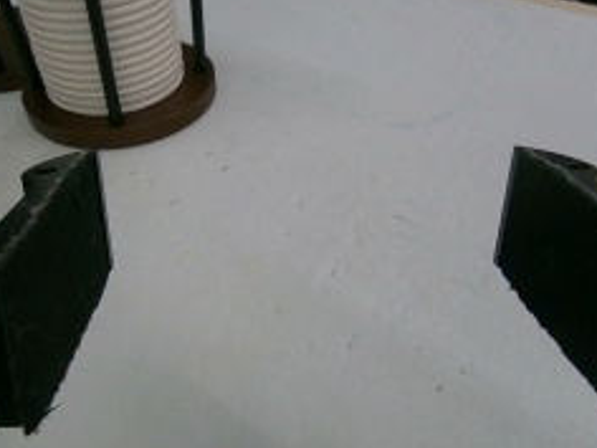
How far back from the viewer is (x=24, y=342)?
0.240ft

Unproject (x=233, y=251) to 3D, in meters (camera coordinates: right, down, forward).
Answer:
(-0.027, 0.011, 0.223)

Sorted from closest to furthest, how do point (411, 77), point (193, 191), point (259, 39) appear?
point (193, 191) < point (411, 77) < point (259, 39)

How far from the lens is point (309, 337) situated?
19.4cm

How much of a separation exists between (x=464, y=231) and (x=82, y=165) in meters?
0.17

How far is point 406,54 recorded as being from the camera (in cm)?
34.8

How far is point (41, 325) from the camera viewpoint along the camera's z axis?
0.256 ft

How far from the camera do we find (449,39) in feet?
1.19

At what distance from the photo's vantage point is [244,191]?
250 mm

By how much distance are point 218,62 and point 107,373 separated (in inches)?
8.67

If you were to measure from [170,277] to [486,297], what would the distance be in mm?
119

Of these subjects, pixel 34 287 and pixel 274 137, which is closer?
pixel 34 287

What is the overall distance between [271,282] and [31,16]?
16.8cm

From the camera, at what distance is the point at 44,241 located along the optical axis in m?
0.08

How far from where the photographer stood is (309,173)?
26.0cm

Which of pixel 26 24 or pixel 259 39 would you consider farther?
pixel 259 39

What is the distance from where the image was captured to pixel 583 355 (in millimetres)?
89

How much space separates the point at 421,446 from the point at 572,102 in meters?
0.23

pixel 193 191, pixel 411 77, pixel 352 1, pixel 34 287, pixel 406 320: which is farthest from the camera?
pixel 352 1

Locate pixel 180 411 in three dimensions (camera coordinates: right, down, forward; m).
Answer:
(-0.037, 0.059, 0.172)

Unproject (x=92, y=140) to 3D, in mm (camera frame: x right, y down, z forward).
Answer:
(-103, -42, 267)

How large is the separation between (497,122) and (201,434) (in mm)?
217

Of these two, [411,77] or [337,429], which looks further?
[411,77]
